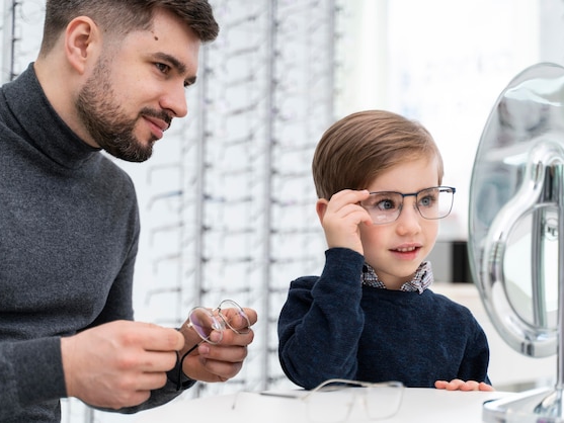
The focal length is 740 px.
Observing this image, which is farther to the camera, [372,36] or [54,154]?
[372,36]

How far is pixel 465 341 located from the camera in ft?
3.65

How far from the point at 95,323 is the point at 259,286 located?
1183 mm

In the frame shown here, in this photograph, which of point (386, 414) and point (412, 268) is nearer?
point (386, 414)

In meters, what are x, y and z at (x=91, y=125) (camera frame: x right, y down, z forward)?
(-0.33, -0.15, 1.27)

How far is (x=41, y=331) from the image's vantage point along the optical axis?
1195mm

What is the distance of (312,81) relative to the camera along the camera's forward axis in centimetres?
275

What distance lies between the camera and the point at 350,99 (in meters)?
2.99

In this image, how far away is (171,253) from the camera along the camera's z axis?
2.26 metres

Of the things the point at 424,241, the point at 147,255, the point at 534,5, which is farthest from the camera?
the point at 534,5

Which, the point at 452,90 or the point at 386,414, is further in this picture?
the point at 452,90

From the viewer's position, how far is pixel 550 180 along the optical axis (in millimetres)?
798

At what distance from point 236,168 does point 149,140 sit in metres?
1.18

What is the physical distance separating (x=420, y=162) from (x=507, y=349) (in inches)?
60.2

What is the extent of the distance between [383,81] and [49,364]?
2.35 meters

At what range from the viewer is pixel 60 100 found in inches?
50.6

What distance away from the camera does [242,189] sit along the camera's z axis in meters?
2.52

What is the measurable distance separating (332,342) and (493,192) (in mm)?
308

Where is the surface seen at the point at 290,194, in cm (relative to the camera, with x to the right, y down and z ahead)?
(3, -6, 268)

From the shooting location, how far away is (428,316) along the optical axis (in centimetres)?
111

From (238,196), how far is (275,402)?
1.62m

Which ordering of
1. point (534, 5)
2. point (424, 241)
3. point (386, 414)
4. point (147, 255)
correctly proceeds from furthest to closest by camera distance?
point (534, 5) → point (147, 255) → point (424, 241) → point (386, 414)

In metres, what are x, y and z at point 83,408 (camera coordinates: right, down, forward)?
(-0.55, 0.55, 2.04)
